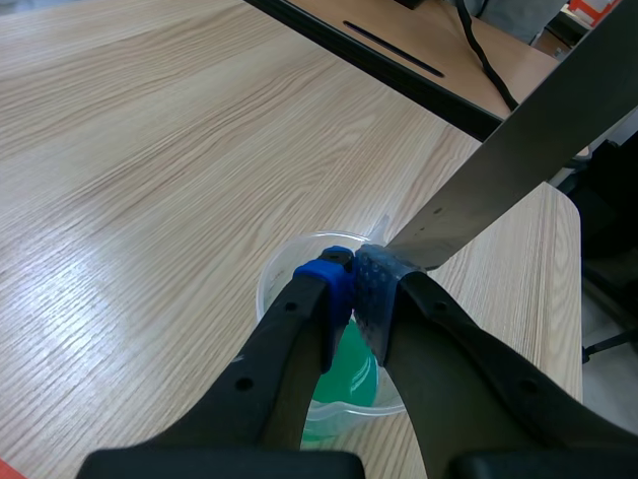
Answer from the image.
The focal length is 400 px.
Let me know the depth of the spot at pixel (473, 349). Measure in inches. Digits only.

2.9

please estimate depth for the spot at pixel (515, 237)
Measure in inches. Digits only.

16.4

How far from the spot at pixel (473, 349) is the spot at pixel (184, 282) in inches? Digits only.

8.8

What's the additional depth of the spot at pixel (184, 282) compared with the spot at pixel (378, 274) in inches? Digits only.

6.1

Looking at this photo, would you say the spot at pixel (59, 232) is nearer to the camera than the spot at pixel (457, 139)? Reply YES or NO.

YES

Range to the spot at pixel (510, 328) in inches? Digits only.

13.0

